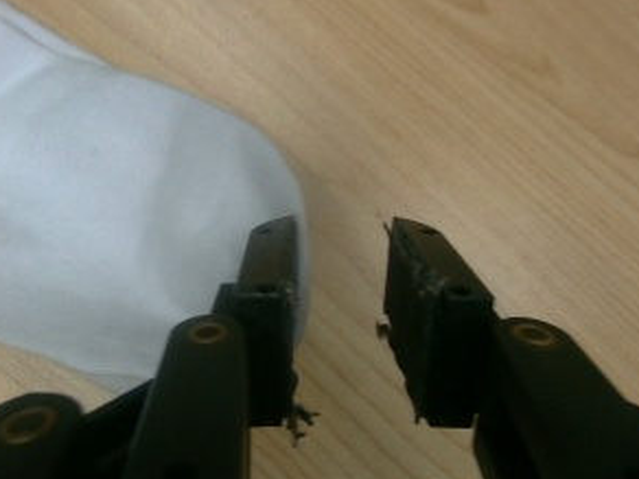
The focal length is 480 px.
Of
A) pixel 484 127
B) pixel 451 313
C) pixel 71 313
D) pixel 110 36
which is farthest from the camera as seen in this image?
pixel 484 127

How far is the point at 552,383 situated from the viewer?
2.43 inches

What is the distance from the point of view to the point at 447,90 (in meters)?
0.178

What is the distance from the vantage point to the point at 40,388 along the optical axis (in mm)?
134

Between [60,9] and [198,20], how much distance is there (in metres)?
0.044

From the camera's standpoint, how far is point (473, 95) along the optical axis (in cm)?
18.0

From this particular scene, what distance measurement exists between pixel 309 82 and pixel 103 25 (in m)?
0.071

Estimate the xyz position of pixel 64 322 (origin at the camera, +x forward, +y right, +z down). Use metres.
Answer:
(0.132, -0.073, 0.024)

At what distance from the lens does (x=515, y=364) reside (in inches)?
2.57

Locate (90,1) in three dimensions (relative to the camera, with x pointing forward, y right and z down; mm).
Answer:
(153, -76, -79)

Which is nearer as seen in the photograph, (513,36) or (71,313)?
(71,313)

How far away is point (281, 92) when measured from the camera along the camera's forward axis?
16.3 cm

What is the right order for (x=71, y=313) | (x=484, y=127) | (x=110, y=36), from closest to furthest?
1. (x=71, y=313)
2. (x=110, y=36)
3. (x=484, y=127)

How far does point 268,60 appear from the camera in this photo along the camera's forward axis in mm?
164

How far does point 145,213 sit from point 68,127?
0.033 m

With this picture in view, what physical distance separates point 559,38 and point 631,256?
9.0 centimetres

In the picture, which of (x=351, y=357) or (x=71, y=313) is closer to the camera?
(x=71, y=313)

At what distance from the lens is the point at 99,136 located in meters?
0.135

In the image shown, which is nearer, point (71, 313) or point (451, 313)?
point (451, 313)

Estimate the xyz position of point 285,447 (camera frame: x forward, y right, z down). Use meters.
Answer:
(0.148, -0.011, 0.065)

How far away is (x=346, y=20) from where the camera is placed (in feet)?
0.567

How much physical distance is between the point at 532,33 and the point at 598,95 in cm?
3.6
